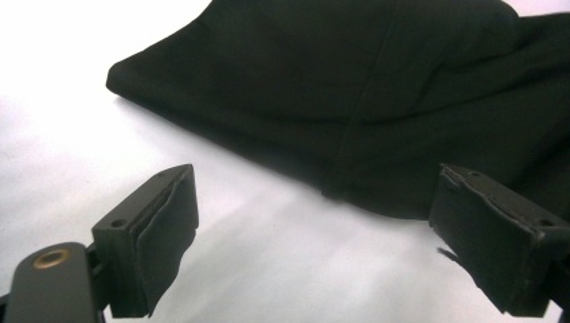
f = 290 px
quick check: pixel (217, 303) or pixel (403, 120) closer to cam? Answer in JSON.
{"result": "pixel (217, 303)"}
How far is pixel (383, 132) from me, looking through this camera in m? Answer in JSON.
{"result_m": 0.157}
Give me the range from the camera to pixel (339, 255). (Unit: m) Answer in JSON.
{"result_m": 0.124}
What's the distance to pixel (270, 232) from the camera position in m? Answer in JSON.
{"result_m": 0.126}
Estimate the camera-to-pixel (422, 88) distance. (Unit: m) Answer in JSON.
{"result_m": 0.180}
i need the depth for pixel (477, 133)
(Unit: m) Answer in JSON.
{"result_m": 0.165}
